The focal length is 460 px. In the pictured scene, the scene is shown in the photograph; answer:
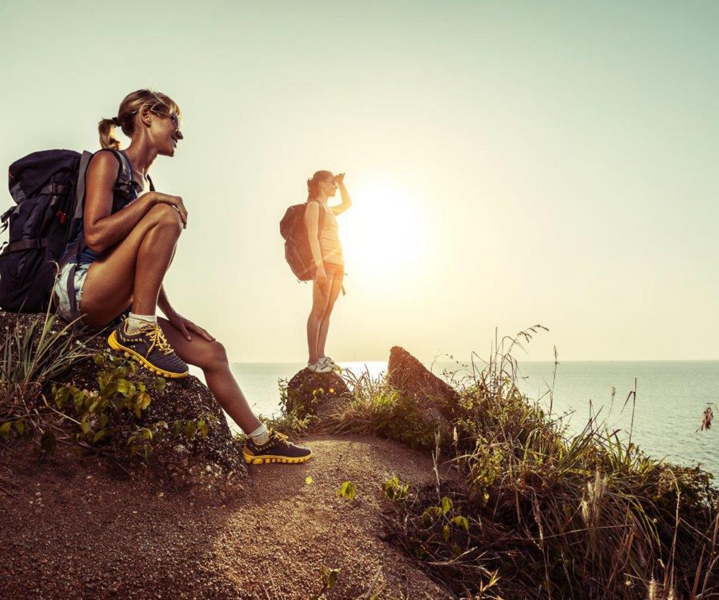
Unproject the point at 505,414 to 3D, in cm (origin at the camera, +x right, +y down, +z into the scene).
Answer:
(153, 120, 484)

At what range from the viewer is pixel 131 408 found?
2.66m

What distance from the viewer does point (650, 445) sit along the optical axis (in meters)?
7.03

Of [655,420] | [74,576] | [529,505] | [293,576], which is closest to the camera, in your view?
[74,576]

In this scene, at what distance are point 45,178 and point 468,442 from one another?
448 centimetres

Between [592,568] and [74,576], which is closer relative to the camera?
[74,576]

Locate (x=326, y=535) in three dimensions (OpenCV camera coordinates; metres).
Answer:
(-0.19, 1.34, 2.64)

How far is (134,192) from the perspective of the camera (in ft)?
10.9

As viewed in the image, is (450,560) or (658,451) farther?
(658,451)

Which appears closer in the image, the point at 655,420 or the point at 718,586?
the point at 718,586

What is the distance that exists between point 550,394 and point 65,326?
4.28m

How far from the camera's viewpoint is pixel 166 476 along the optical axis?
260 cm

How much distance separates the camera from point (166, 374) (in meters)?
3.07

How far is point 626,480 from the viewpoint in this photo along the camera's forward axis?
395 centimetres

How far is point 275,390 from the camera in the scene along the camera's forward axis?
7.24 m

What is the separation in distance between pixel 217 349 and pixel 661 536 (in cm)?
387

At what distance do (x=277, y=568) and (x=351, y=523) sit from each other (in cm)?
66

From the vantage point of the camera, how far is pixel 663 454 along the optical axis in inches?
186

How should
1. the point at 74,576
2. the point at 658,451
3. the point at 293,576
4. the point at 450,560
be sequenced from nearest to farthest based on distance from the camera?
the point at 74,576, the point at 293,576, the point at 450,560, the point at 658,451

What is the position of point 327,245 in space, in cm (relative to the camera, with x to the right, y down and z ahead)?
(-50, -85, 723)

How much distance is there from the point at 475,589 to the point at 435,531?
40 cm

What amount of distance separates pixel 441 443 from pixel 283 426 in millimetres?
1811

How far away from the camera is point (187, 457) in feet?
8.91
